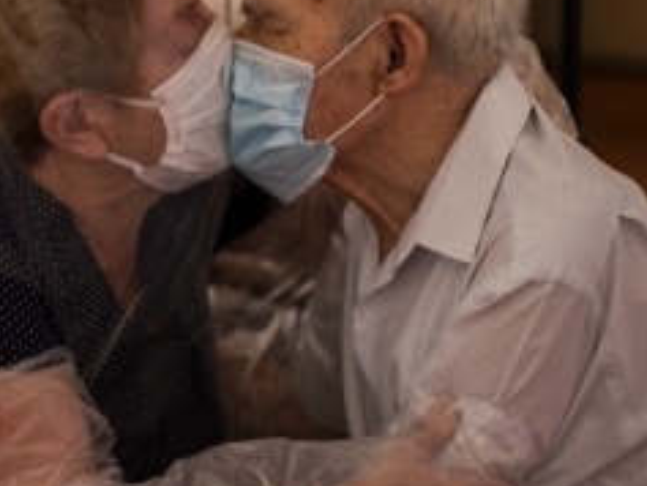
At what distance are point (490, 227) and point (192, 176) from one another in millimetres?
258

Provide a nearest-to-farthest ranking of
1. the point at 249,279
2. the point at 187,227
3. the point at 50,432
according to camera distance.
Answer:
the point at 50,432 → the point at 187,227 → the point at 249,279

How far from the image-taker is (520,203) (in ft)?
5.24

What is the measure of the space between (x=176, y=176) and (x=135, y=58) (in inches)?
5.1

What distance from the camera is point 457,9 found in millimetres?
1625

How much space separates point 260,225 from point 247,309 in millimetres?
91

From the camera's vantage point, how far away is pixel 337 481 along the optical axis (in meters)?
1.50

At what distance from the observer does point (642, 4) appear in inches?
191

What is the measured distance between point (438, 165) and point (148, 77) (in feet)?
0.89

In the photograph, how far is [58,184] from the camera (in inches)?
62.8

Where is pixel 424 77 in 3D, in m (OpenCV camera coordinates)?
(0.09, -0.14, 1.64)

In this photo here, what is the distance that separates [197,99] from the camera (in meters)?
1.61

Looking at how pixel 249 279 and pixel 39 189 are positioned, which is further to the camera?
pixel 249 279

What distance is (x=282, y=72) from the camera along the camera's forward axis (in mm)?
1618

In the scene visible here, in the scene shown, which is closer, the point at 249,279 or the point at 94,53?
the point at 94,53

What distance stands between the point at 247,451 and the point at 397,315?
20 cm

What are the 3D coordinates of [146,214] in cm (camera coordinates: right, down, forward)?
(-16, -3, 170)

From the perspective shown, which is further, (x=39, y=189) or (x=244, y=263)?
(x=244, y=263)

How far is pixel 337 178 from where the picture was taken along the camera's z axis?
1719mm

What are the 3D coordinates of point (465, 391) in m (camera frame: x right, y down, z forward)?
(0.11, 0.12, 1.53)

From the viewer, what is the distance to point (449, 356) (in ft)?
5.07

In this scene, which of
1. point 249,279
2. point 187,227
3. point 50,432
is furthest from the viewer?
point 249,279

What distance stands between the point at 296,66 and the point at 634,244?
1.04ft
